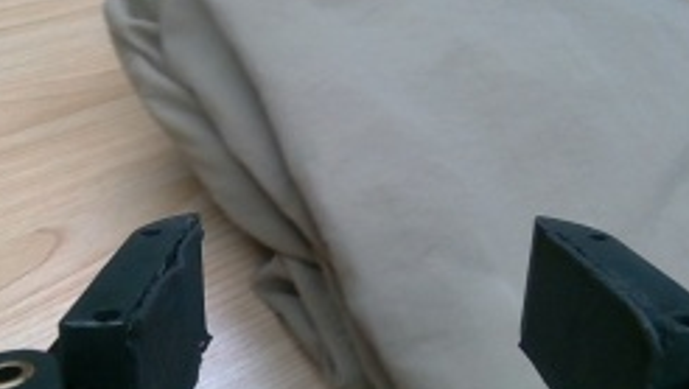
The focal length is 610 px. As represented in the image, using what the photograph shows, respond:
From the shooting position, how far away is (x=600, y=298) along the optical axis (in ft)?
0.269

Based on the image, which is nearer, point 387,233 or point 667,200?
point 387,233

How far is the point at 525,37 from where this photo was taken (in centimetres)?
20.4

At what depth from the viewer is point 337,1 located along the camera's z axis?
7.32 inches

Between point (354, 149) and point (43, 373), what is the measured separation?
0.338 ft

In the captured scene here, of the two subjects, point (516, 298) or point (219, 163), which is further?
point (219, 163)

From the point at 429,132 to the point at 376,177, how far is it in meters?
0.026

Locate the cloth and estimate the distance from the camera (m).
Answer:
(494, 130), 0.182 m

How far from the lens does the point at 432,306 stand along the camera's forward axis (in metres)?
0.140

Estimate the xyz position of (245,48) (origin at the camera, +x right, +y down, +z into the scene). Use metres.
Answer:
(-0.027, -0.039, 0.162)

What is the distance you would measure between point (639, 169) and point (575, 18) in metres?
0.060

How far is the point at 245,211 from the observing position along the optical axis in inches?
6.76

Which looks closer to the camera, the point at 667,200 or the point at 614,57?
the point at 667,200

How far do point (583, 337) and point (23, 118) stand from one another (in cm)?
20.7

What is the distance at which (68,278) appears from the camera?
180 mm

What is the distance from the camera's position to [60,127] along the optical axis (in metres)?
0.219

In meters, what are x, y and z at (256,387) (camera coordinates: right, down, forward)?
(-0.025, 0.055, 0.169)

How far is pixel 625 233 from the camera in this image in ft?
0.593
